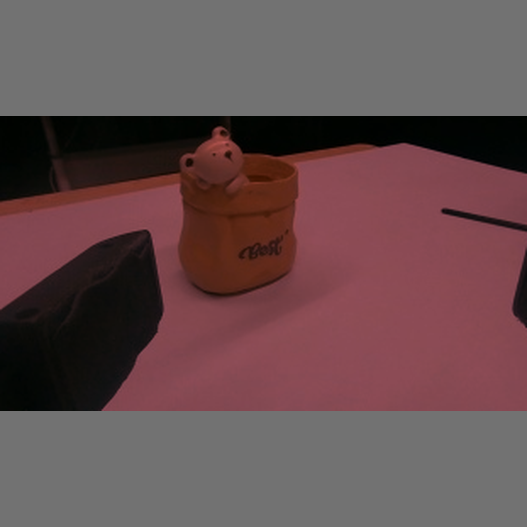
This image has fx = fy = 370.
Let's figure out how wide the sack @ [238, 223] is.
Roughly 7.1 centimetres.

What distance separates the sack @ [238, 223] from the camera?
Looks like 22.5 centimetres.

